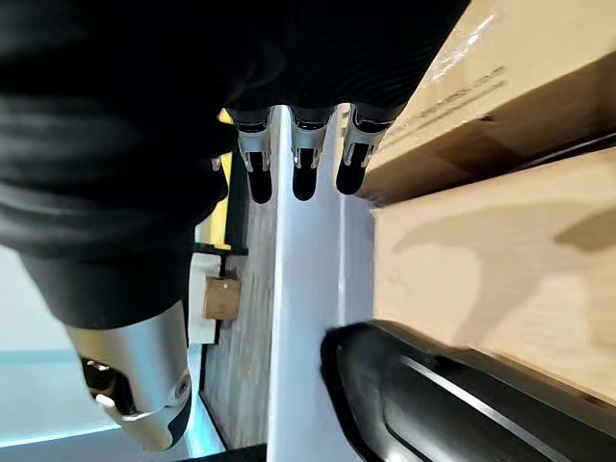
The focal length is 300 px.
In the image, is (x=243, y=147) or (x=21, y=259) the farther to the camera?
(x=243, y=147)

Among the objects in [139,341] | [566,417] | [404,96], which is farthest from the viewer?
[566,417]

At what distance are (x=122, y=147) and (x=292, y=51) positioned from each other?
0.133ft

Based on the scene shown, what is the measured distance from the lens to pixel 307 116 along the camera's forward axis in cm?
12.8

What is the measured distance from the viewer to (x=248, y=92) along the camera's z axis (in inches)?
3.07

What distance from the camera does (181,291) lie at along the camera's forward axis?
0.069 meters

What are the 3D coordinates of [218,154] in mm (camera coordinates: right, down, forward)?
(-16, -19, 61)

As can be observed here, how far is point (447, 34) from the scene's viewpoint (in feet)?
0.228

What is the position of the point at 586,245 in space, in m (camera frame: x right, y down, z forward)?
(0.150, 0.000, 0.155)

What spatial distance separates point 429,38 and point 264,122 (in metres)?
0.077

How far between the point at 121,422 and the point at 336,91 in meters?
0.104

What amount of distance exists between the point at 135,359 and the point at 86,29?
0.203ft

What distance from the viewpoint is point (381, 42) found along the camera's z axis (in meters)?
0.067

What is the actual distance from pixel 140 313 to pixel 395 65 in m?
0.082

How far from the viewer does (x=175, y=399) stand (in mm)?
81

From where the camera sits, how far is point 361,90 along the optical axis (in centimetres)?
8.1

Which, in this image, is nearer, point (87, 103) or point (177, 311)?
point (87, 103)

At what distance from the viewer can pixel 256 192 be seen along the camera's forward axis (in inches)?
7.01

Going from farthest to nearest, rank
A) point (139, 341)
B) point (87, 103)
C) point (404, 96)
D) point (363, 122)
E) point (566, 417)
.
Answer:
point (566, 417)
point (363, 122)
point (404, 96)
point (139, 341)
point (87, 103)

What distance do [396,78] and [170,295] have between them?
0.256 feet

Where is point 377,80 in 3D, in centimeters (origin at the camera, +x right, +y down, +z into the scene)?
(2.1, -4.3, 7.9)

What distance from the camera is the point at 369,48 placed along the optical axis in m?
0.067

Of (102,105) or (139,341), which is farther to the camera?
(139,341)
